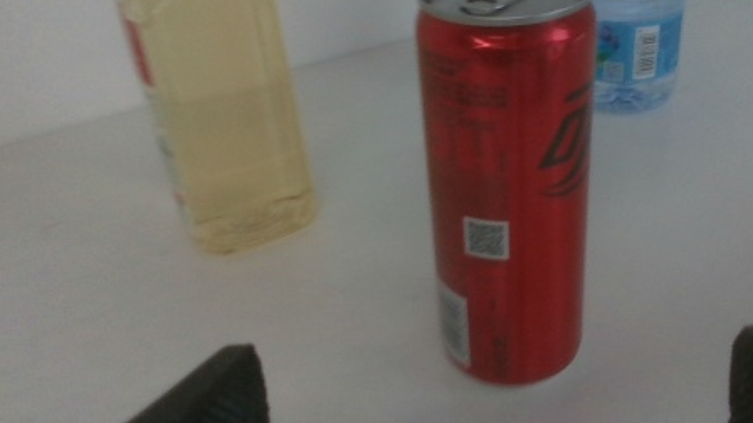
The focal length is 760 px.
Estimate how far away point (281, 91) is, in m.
0.358
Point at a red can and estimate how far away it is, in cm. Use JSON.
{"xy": [505, 19], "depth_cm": 21.1}
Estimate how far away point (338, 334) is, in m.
0.331
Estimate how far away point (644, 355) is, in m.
0.308
